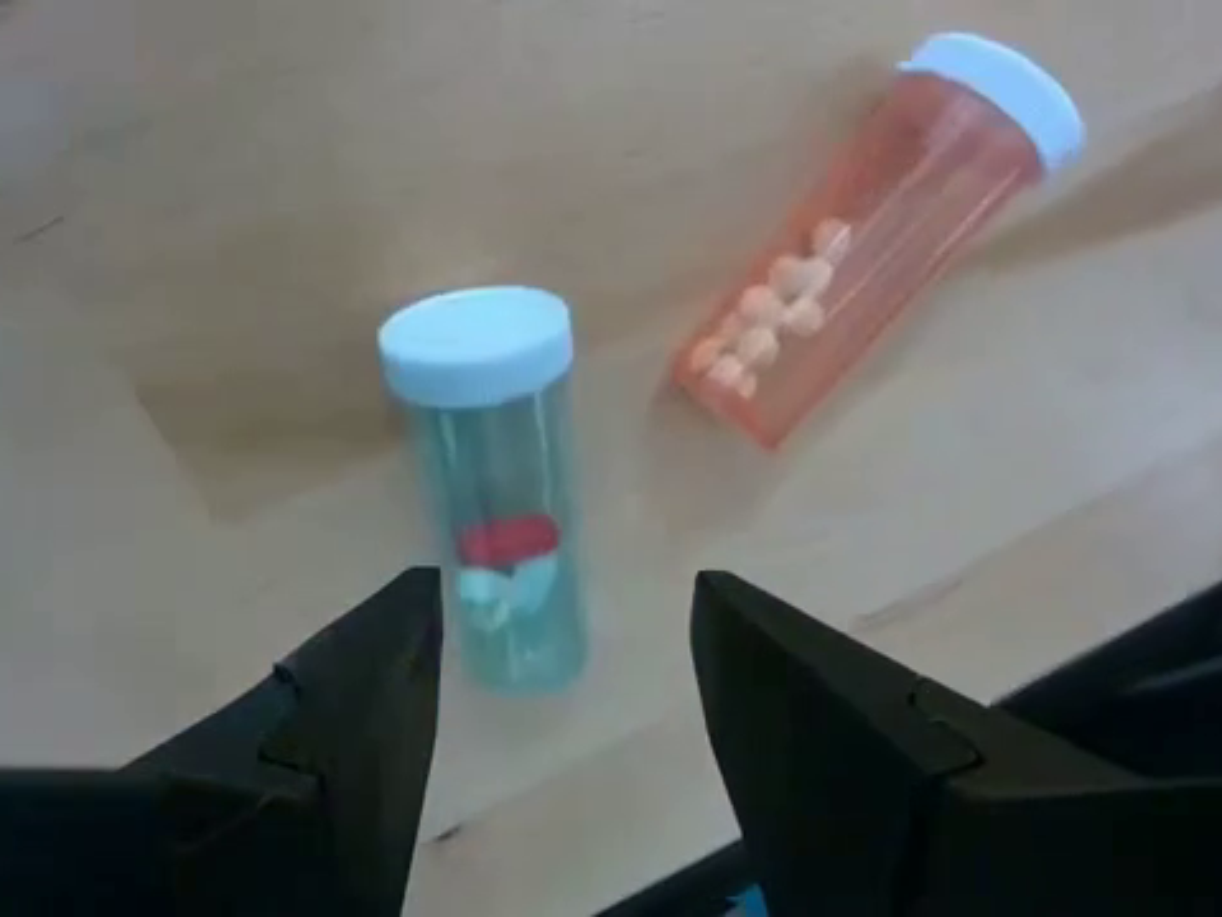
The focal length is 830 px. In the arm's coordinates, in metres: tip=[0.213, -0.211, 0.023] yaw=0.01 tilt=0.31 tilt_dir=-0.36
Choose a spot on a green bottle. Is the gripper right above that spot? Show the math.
Green bottle: at (500, 485)
Spot straight below the gripper: (506, 486)
Gap right in the picture: about -0.002 m
Gap up in the picture: about 0.001 m
Picture right, in the arm's axes = (cos(yaw), sin(yaw)) = (cos(0.01), sin(0.01)) = (1.000, 0.010)
Picture up, in the arm's axes = (-sin(yaw), cos(yaw)) = (-0.010, 1.000)
Move = gap right * picture right + gap up * picture up = -0.002 * (1.000, 0.010) + 0.001 * (-0.010, 1.000) = (-0.002, 0.001) m
Goal = tip + move = (0.213, -0.211) + (-0.002, 0.001) = (0.211, -0.210) m
Length of the move = sqrt((-0.002)^2 + 0.001^2) = 0.002 m
Lined up (within 0.02 m)? 0.002 < 0.02, so yes
